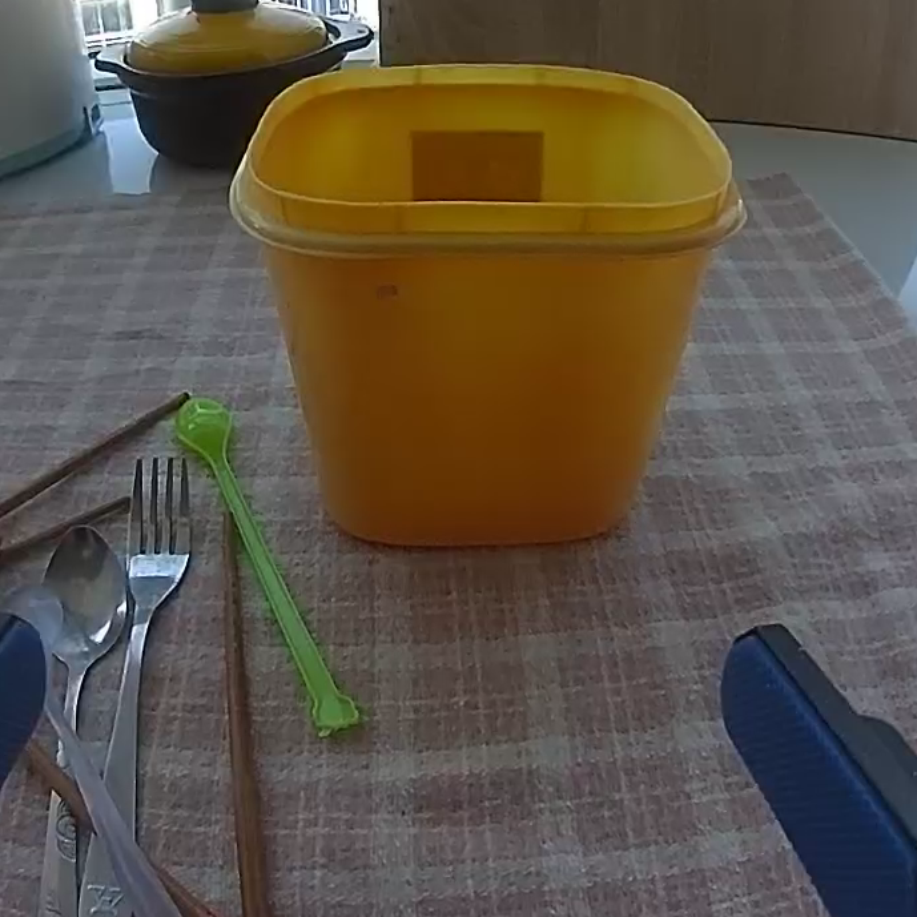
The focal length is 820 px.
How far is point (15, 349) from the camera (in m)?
0.400
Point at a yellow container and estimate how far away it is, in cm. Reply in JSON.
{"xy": [485, 246], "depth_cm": 19.7}
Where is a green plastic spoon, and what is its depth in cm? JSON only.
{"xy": [204, 421], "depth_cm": 34.6}
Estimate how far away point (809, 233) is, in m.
0.464
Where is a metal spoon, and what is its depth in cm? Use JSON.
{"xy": [85, 571], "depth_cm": 27.8}
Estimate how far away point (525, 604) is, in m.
0.274
